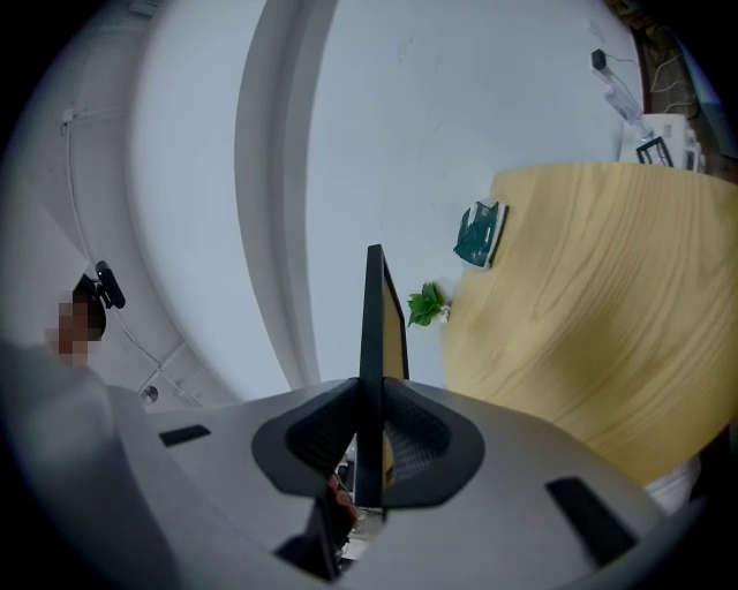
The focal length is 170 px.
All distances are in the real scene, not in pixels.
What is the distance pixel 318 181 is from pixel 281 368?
1026mm

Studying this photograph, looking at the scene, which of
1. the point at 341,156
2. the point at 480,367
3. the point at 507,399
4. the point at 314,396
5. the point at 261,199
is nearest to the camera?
the point at 314,396

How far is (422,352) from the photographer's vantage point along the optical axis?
2.747 feet

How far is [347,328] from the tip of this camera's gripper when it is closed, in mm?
774

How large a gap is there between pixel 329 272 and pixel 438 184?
0.512 metres

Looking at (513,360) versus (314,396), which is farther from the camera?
(513,360)

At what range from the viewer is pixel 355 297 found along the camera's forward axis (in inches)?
29.35

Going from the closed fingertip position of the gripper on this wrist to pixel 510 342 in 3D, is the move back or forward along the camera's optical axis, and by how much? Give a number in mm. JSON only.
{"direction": "forward", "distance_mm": 167}

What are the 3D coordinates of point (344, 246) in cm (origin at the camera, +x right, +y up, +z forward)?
(-10.2, 17.7, 62.8)

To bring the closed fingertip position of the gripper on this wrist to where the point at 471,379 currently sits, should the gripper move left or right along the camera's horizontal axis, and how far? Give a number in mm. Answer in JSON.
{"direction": "right", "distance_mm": 258}

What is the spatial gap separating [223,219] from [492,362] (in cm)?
89.8

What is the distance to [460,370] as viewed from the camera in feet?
1.463

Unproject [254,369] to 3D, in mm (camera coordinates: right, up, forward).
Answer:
(-906, -585, 1132)

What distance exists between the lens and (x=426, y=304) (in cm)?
63.3

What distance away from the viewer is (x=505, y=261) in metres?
0.336

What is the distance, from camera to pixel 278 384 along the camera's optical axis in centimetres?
114.8

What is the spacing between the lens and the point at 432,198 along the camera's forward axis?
48.1 cm

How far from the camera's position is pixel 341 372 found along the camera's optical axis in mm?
1114

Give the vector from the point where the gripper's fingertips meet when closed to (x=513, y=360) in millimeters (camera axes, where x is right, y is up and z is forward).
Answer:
(263, -67, 145)

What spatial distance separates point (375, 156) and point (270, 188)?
1.344 feet

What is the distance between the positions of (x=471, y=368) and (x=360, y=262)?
503 millimetres

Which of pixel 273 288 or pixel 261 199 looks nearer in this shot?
pixel 261 199

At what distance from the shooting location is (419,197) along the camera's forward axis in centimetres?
48.9

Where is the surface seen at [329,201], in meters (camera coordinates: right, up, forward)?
(-0.146, 0.319, 0.547)

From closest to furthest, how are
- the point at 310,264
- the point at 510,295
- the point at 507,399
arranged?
1. the point at 507,399
2. the point at 510,295
3. the point at 310,264

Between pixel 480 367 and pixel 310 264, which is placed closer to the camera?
pixel 480 367

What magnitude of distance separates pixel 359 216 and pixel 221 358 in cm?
177.9
